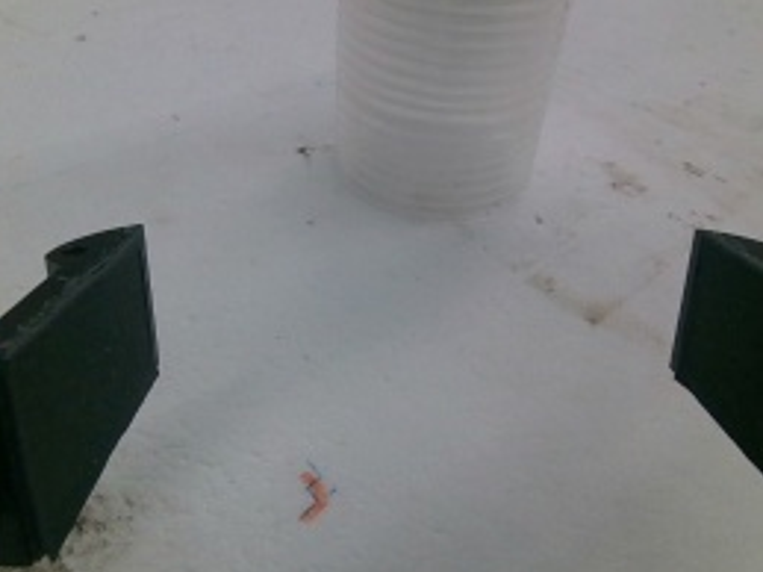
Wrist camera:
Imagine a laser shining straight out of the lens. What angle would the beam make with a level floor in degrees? 43°
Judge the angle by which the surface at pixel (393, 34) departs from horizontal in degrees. 88°
